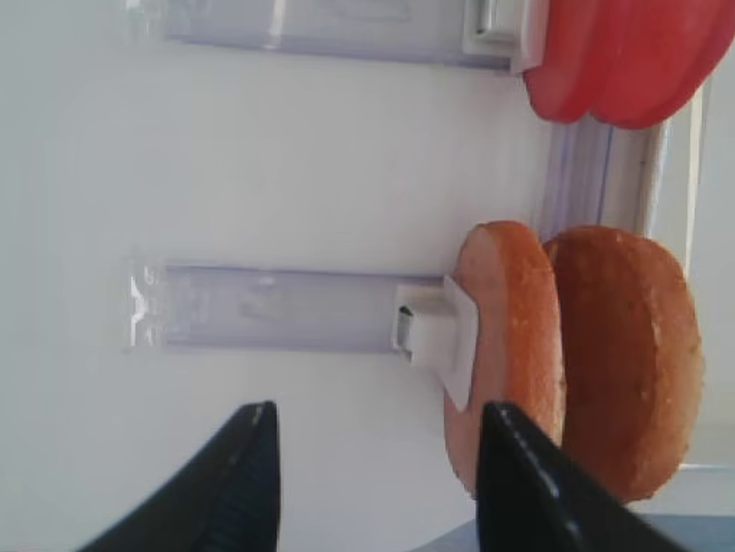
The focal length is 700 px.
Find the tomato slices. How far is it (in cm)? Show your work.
Pixel: (634, 33)
Endpoints: (545, 41), (732, 41)
Span in the image = 732 - 545 = 187 px
True span ≈ 5.4 cm
Distance = focal length * true span / span in the image = 700 * 5.4 / 187 = 20.2 cm
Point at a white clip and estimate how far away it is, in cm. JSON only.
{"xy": [433, 332], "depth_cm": 25.2}
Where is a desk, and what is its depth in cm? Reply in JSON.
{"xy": [43, 170], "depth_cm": 26.9}
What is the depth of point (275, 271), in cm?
28.5
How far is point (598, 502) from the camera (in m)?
0.085
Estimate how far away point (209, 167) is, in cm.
27.5
